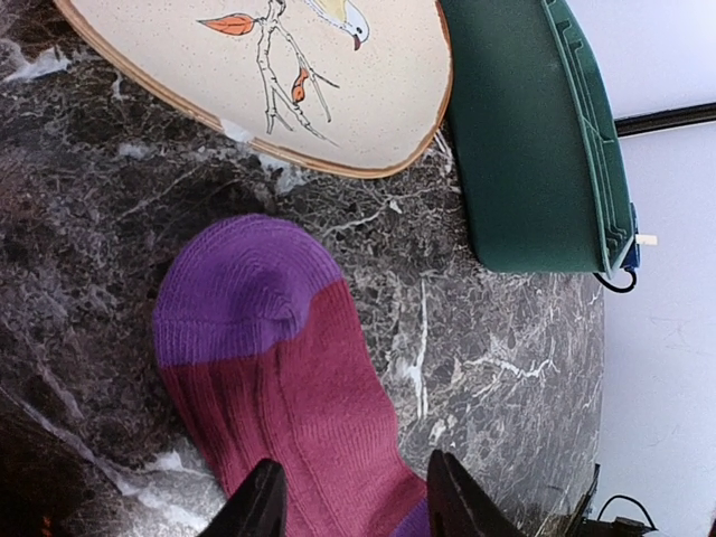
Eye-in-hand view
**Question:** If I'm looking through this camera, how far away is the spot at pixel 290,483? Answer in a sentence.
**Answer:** It's about 11.9 cm away.

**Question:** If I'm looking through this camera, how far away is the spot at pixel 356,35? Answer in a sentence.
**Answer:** It's about 15.5 cm away.

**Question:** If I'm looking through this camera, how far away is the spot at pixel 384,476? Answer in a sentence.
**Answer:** It's about 15.1 cm away.

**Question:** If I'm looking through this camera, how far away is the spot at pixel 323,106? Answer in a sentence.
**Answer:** It's about 13.6 cm away.

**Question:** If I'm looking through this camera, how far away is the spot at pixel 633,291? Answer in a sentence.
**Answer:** It's about 63.1 cm away.

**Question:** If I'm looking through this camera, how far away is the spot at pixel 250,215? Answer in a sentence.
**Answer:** It's about 11.7 cm away.

